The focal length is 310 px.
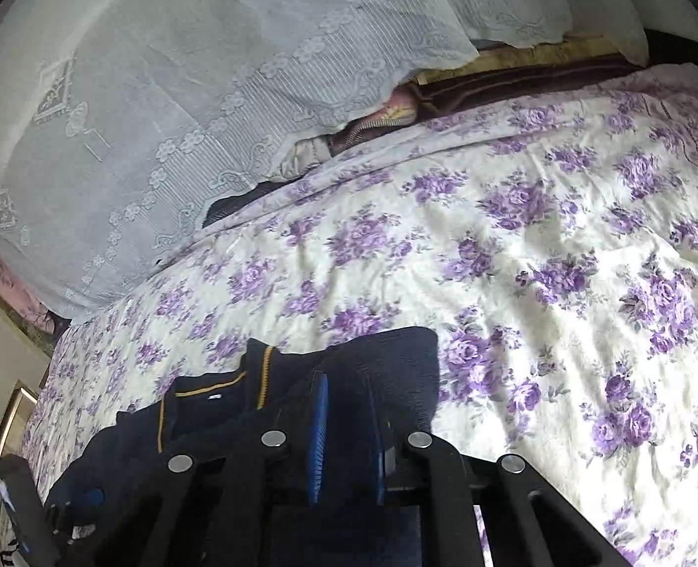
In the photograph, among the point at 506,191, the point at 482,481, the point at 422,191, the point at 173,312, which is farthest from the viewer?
the point at 173,312

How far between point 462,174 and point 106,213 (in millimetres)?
729

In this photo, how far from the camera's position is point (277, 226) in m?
0.385

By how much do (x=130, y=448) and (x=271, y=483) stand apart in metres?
0.299

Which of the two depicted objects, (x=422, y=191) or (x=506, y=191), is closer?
(x=506, y=191)

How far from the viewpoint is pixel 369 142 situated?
1.358 ft

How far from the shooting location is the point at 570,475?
93mm

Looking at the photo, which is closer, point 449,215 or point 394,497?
point 394,497

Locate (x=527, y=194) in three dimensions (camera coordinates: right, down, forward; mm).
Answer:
(161, -84, 235)

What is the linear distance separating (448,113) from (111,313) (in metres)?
0.824

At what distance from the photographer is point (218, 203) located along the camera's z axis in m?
0.560

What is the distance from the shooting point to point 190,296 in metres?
0.409

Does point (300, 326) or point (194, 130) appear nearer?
point (300, 326)

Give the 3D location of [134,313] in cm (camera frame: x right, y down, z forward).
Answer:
(-40.0, 4.9, 46.5)

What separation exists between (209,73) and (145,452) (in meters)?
0.559

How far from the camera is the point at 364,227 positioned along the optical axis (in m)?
0.300

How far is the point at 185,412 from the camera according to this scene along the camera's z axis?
0.247m

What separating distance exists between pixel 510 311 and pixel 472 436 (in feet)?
0.283

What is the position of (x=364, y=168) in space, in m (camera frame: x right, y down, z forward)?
(0.018, -0.136, 0.343)

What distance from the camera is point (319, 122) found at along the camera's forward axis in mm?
441

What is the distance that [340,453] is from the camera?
98 mm

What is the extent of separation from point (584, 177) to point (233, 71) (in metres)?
0.511

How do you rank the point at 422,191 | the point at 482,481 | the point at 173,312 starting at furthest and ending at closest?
1. the point at 173,312
2. the point at 422,191
3. the point at 482,481
